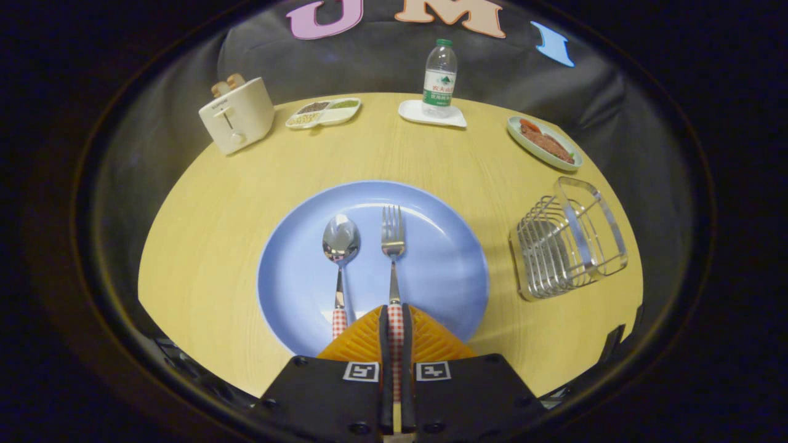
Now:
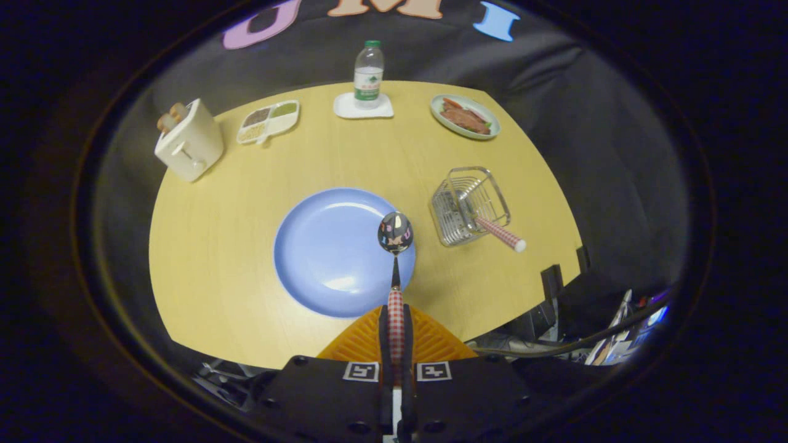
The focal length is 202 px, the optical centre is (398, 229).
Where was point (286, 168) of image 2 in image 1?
[328, 158]
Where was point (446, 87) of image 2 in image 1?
[520, 114]
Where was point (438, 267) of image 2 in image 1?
[507, 327]
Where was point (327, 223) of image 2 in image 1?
[356, 230]
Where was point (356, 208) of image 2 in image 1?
[405, 218]
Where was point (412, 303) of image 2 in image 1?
hidden
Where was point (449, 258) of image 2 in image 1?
[524, 314]
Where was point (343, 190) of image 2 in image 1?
[393, 189]
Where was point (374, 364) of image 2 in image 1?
on the gripper
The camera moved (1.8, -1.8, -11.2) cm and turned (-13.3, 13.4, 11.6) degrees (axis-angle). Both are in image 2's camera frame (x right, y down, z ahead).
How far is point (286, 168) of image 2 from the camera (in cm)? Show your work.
Same point in image 1: (328, 158)
Lens distortion: too large to triangulate
Depth by eye ≈ 31.9 cm
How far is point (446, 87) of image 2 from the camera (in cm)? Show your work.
Same point in image 1: (520, 114)
Lens distortion: too large to triangulate
Depth by eye ≈ 51.9 cm
